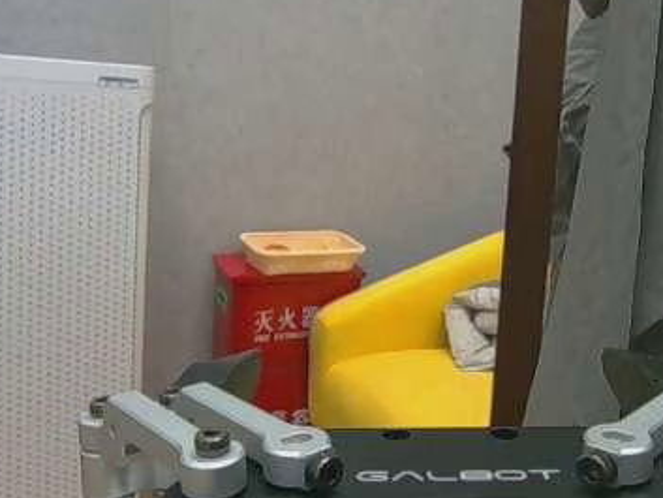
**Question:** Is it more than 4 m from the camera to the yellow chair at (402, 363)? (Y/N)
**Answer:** N

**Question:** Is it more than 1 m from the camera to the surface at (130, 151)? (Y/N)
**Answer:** Y

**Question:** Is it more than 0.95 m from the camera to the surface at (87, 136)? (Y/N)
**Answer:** Y

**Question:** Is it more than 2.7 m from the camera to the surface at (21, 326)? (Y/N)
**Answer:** N

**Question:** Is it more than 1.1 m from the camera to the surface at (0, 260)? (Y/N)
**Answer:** Y

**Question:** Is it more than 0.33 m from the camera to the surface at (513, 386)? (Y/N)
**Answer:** Y

